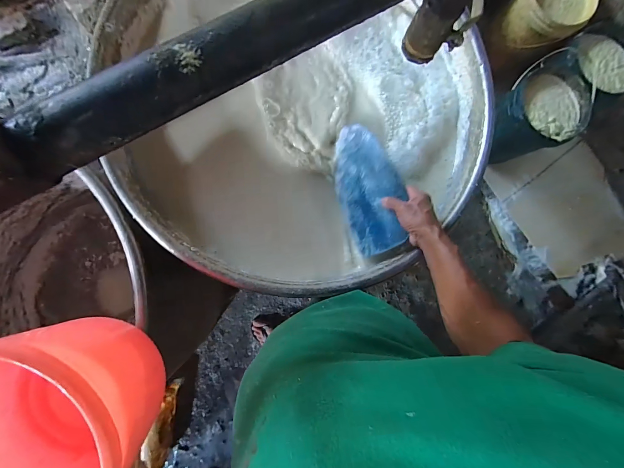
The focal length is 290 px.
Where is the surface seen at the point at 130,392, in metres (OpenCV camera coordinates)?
(-0.232, 0.204, 0.376)

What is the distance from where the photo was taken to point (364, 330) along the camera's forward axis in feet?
1.350

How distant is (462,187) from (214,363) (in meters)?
1.255

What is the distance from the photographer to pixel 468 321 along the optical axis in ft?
1.395

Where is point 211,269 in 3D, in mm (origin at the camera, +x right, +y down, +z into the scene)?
(-189, 67, 550)

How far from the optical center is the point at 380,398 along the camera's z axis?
25.1 cm

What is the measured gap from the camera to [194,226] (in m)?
0.649

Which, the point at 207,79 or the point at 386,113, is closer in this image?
the point at 207,79

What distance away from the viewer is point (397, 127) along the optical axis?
0.712 meters

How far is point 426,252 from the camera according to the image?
52.4cm

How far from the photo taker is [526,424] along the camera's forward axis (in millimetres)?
172

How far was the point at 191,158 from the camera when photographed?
2.187 feet

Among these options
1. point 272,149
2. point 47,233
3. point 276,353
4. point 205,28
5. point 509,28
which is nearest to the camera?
point 205,28

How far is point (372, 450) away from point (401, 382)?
6.0 centimetres

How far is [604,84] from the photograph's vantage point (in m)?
1.341

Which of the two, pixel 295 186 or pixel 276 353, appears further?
pixel 295 186

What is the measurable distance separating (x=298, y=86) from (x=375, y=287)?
3.289ft

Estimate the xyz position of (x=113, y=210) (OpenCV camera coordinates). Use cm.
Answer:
(-37.1, -4.4, 54.8)

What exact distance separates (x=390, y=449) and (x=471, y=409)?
64 millimetres

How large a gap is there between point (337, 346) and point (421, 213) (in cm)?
29.7

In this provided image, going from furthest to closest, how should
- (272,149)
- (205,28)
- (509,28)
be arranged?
(509,28), (272,149), (205,28)

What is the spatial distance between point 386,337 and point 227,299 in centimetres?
110.2

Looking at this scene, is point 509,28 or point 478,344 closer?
point 478,344
